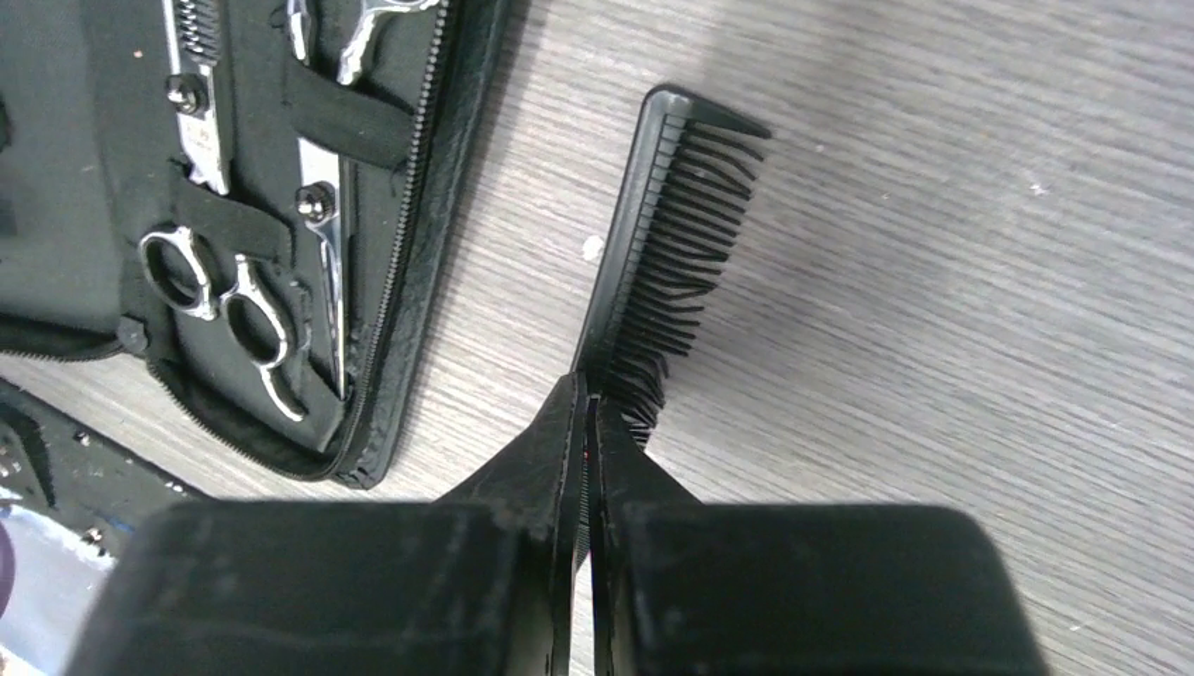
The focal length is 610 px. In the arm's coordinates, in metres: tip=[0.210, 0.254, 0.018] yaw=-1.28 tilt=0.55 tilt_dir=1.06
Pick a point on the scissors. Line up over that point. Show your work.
Scissors: pixel (196, 302)
Going straight down, the gripper lands at: (600, 393)
Offset right in the image ≈ -0.126 m
Offset up in the image ≈ 0.009 m
Image right, in the arm's axes = (cos(yaw), sin(yaw)) = (cos(-1.28), sin(-1.28)) = (0.287, -0.958)
Image up, in the arm's axes = (-sin(yaw), cos(yaw)) = (0.958, 0.287)
Move = offset right * image right + offset up * image up = -0.126 * (0.287, -0.958) + 0.009 * (0.958, 0.287) = (-0.028, 0.123) m
Goal = tip + move = (0.210, 0.254) + (-0.028, 0.123) = (0.182, 0.377) m
Length of the move = sqrt((-0.028)^2 + 0.123^2) = 0.126 m
Lined up before the move (within 0.02 m)? 0.126 >= 0.02, so no
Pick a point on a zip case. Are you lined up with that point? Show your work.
Zip case: pixel (238, 137)
Going straight down, the gripper lands at: (600, 393)
Offset right in the image ≈ -0.093 m
Offset up in the image ≈ 0.059 m
Image right, in the arm's axes = (cos(yaw), sin(yaw)) = (cos(-1.28), sin(-1.28)) = (0.287, -0.958)
Image up, in the arm's axes = (-sin(yaw), cos(yaw)) = (0.958, 0.287)
Move = offset right * image right + offset up * image up = -0.093 * (0.287, -0.958) + 0.059 * (0.958, 0.287) = (0.030, 0.106) m
Goal = tip + move = (0.210, 0.254) + (0.030, 0.106) = (0.240, 0.360) m
Length of the move = sqrt(0.030^2 + 0.106^2) = 0.110 m
Lined up (within 0.02 m)? 0.110 >= 0.02, so no
